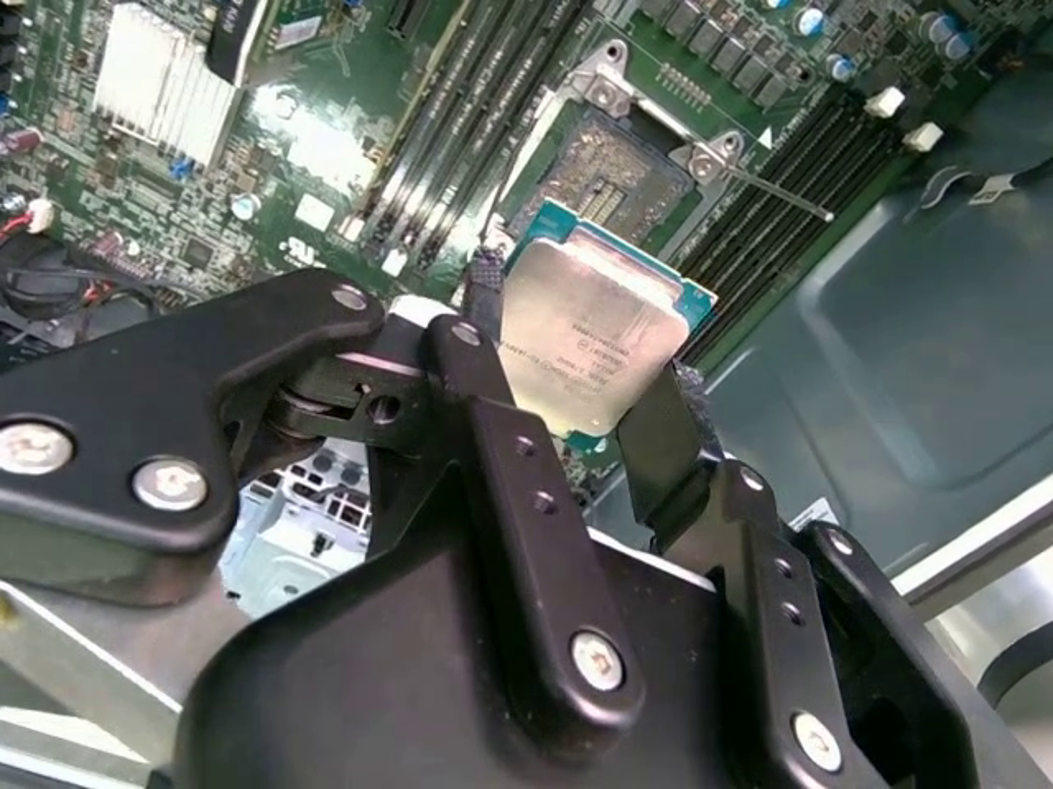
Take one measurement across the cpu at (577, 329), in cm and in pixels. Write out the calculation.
Real size: about 4.0 cm
Edge pixels: (505, 286), (655, 376)
Apparent size = sqrt((655 - 505)^2 + (376 - 286)^2) = 175 px
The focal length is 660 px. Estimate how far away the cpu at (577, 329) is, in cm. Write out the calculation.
Distance from the camera = focal length * real size / apparent size = 660 * 4.0 / 175 = 15.1 cm
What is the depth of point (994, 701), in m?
0.298
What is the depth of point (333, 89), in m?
0.241
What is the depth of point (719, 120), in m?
0.242
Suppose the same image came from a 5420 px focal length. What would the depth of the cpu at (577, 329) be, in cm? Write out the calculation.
Distance from the camera = focal length * real size / apparent size = 5420 * 4.0 / 175 = 123.9 cm
